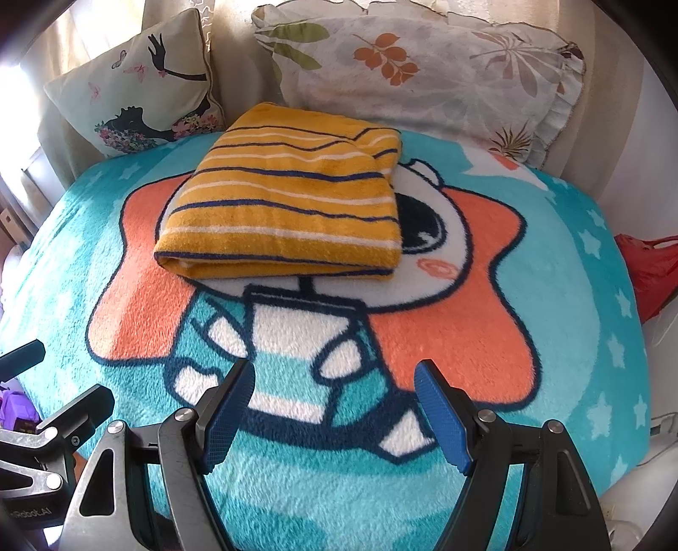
(1) quick q: point (279, 144) under 6 inches from the cam? Return JSON.
Solution: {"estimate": false}
(2) Is the distance from the camera to point (420, 104) greater than the distance to point (180, 226)? Return JSON.
Solution: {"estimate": true}
(3) Estimate the real-world distance between point (420, 104) and point (279, 144). [inches] Return JSON.
Solution: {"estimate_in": 8.9}
(4) What's the distance to point (376, 444) from the camera position? [inches] Return JSON.
Solution: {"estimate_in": 6.0}
(5) I want to know how far point (244, 153) is from the camera. [inches] Return JSON.
Solution: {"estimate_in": 8.2}
(6) Say which is nearer to the lens: point (336, 73) or point (304, 241). Return JSON.
Solution: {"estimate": "point (304, 241)"}
(7) Tell me how far it is between point (376, 444) and point (336, 73). [inches] Return JSON.
Solution: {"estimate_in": 16.4}
